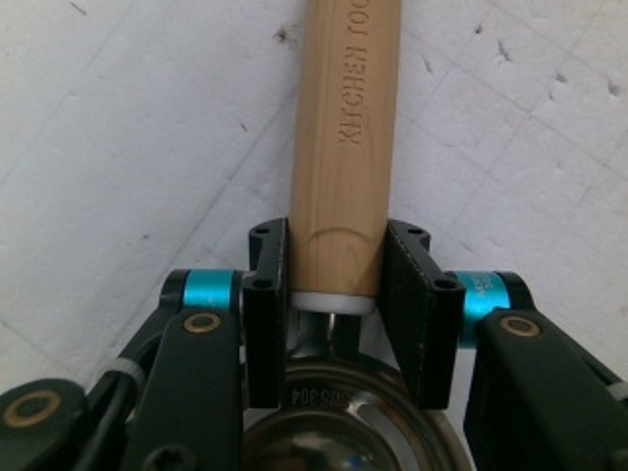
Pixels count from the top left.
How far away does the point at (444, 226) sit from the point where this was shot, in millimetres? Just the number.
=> 111
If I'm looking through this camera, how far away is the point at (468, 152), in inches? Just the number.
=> 4.4
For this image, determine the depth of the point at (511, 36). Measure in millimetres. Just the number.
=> 115
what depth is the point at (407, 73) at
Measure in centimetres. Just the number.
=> 11.4
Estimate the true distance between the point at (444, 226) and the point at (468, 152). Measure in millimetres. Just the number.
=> 21
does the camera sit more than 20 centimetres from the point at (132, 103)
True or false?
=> false
